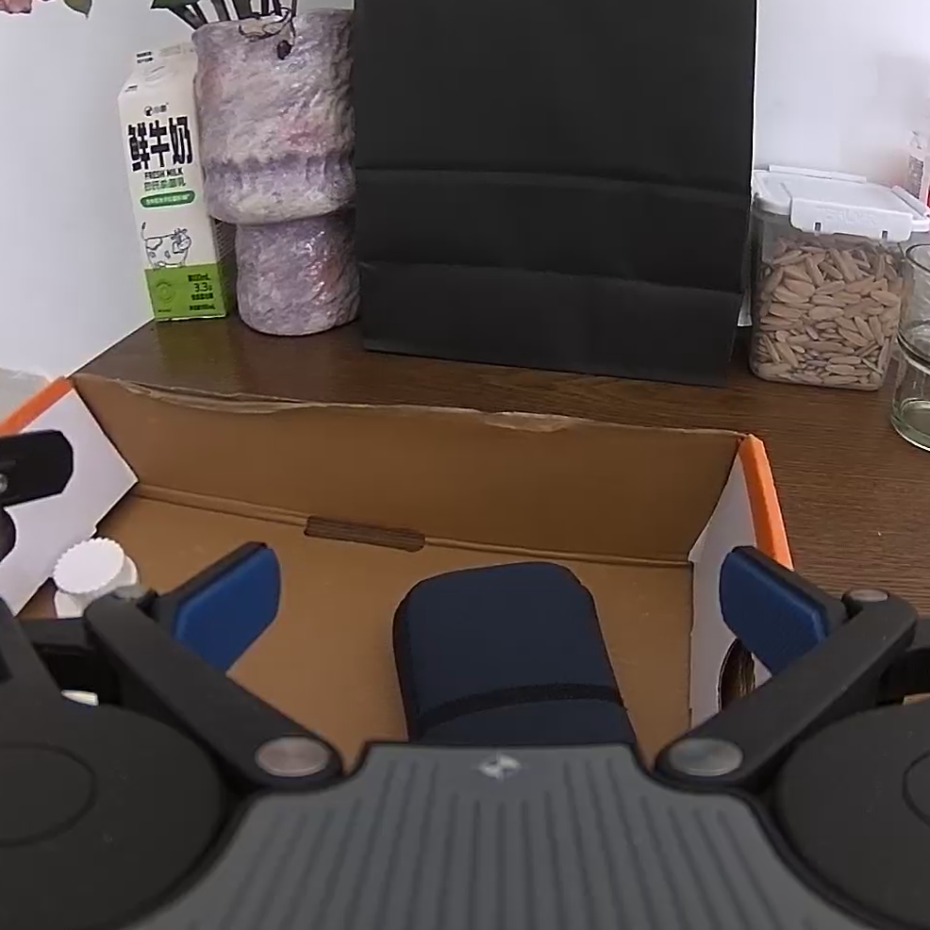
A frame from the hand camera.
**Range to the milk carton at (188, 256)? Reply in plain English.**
The depth of the milk carton at (188, 256) is 0.528 metres.

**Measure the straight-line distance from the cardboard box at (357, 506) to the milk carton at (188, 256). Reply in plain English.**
From the cardboard box at (357, 506) to the milk carton at (188, 256) it is 0.332 metres.

